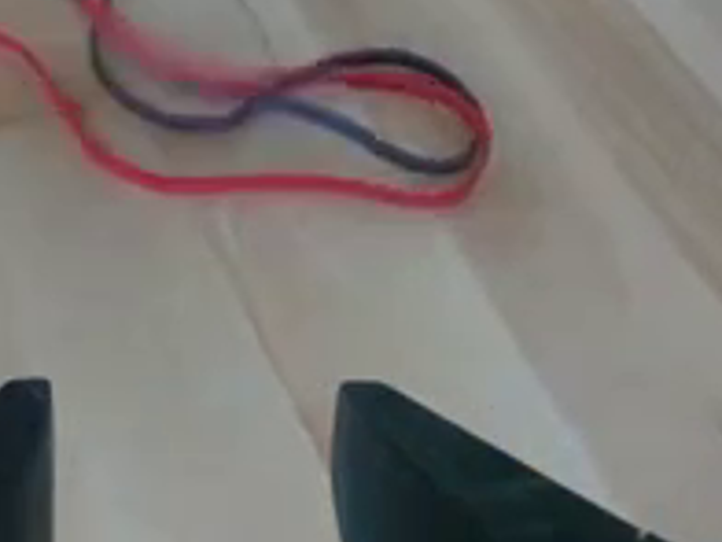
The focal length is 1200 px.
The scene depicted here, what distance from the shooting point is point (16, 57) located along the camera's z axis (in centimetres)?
25.0

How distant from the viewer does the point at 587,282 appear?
0.254 meters

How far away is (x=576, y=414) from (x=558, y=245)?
38 millimetres

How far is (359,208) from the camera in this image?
0.821 feet

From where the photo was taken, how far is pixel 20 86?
0.807ft

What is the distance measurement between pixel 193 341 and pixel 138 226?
27mm

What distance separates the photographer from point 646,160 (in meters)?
0.275

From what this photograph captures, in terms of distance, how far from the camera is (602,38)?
0.956ft

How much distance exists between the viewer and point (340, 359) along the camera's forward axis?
0.759 ft

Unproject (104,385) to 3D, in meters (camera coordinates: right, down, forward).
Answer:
(-0.047, 0.021, 0.216)

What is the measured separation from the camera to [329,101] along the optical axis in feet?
0.862

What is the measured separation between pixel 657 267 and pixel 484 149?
0.042 meters

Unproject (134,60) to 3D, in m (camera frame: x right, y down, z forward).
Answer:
(-0.050, -0.046, 0.257)

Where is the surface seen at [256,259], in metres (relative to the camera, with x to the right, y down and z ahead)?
(-0.021, -0.002, 0.238)

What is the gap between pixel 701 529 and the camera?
0.232 m

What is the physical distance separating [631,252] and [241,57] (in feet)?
0.298

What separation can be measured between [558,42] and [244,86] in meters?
0.075
